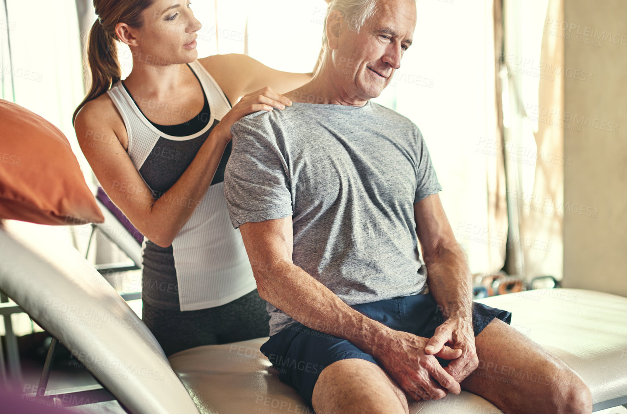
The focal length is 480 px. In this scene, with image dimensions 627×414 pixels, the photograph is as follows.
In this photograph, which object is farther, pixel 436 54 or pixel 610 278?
pixel 436 54

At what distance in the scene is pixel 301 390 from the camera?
3.33 ft

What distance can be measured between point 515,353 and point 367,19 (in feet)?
2.99

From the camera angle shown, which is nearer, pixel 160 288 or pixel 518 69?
pixel 160 288

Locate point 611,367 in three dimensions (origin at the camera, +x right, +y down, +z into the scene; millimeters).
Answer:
(715, 384, 1151)

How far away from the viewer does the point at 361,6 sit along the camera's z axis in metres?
1.29

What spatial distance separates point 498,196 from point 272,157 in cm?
335

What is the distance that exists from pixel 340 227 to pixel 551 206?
3.09 metres

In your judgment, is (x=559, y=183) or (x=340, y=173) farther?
(x=559, y=183)

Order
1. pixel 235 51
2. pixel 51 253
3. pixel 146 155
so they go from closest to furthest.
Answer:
pixel 51 253 < pixel 146 155 < pixel 235 51

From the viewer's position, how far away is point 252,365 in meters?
1.21

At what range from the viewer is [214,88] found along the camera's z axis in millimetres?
1457

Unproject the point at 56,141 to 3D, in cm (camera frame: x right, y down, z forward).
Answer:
(-46, -12, 86)

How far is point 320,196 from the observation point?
121cm

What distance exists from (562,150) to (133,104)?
3215 millimetres

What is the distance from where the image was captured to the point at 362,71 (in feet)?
4.28

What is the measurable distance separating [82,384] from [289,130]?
1.90 m

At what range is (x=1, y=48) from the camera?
10.5 ft

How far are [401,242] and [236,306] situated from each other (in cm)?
52

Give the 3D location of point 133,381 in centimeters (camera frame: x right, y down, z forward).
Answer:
(-27, 26, 74)

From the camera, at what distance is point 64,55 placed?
328cm

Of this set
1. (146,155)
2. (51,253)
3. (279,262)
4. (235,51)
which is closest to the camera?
(51,253)

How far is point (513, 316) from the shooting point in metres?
1.50
